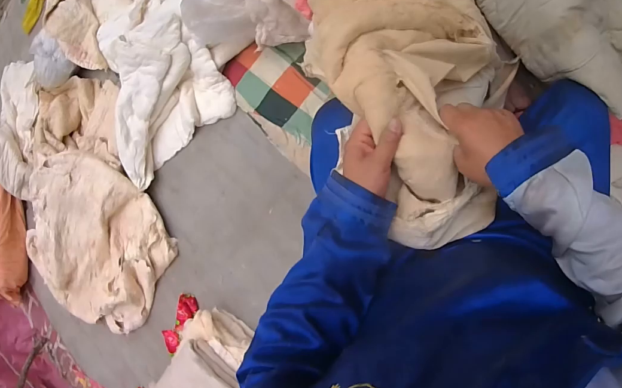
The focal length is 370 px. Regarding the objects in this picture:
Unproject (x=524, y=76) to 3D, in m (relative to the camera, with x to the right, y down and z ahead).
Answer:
(0.503, -0.282, 0.734)

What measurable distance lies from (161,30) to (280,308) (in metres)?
0.98

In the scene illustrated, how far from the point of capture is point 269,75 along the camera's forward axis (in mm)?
1122

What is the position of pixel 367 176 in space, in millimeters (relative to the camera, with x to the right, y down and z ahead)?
(68, -21, 439)

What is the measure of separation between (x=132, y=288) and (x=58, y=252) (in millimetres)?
477

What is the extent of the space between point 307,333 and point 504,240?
0.32m

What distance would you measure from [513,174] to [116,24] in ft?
4.98

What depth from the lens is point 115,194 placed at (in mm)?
1279

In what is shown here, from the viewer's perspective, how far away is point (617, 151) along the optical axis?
0.73m

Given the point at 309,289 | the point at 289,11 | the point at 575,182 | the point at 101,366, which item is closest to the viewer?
the point at 575,182

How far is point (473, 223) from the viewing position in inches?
19.60

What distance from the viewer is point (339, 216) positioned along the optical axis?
0.46 meters

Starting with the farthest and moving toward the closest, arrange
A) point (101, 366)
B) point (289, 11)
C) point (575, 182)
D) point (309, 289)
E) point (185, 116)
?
point (101, 366) → point (185, 116) → point (289, 11) → point (309, 289) → point (575, 182)

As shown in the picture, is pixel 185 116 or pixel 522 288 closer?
pixel 522 288

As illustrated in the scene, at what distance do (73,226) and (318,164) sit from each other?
4.490ft

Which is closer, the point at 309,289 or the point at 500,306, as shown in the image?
the point at 500,306

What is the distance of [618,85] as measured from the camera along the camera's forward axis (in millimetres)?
423

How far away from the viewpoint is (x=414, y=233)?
481 millimetres

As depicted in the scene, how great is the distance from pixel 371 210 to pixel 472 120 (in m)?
0.16

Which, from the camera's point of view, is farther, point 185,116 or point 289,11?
point 185,116

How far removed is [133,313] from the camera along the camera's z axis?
142.8 cm

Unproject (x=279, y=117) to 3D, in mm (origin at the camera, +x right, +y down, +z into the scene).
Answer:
(-102, -237, 1130)

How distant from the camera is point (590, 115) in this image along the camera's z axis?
0.47 metres
